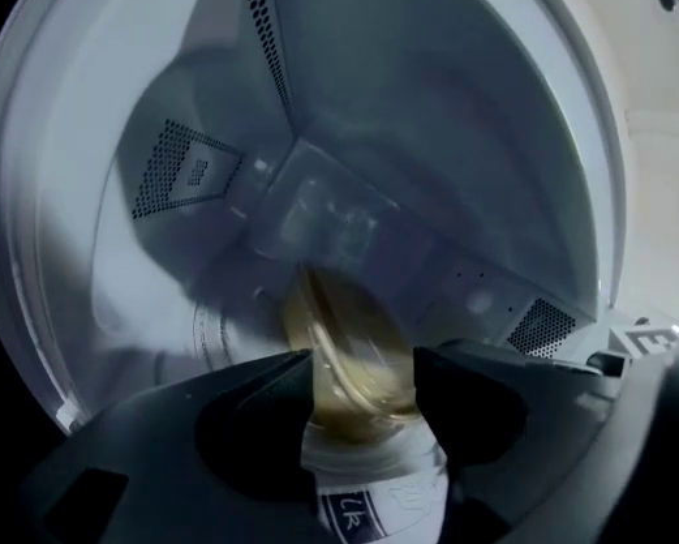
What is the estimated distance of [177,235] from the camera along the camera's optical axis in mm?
132

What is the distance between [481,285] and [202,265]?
1.015 feet

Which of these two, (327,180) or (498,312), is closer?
(498,312)

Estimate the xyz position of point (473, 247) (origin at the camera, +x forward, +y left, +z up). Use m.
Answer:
(0.215, -0.171, 0.029)

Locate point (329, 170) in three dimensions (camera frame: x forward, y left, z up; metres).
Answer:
(0.252, 0.017, 0.141)

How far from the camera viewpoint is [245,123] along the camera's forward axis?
0.123 metres

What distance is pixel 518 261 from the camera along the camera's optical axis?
0.156m

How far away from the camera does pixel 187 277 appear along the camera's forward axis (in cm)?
14.2

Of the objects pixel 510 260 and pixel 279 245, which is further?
pixel 279 245

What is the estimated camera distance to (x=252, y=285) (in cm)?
20.3

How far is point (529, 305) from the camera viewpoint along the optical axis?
0.149 metres

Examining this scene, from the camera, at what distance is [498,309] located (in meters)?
0.179

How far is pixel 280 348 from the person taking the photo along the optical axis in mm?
153

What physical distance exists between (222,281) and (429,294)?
274 mm

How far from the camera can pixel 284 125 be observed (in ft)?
0.558

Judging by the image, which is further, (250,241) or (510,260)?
(250,241)

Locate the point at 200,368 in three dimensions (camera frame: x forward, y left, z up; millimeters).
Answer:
(104, 86, -60)

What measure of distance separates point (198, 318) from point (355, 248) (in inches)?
8.89

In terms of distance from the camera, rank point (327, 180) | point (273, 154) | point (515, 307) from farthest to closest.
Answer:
point (327, 180) > point (273, 154) > point (515, 307)

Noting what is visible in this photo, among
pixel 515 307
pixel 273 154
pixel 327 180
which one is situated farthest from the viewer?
pixel 327 180

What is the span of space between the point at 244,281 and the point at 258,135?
14.8 cm

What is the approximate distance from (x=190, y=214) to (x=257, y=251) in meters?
0.122

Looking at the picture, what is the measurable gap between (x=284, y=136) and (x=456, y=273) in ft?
0.943
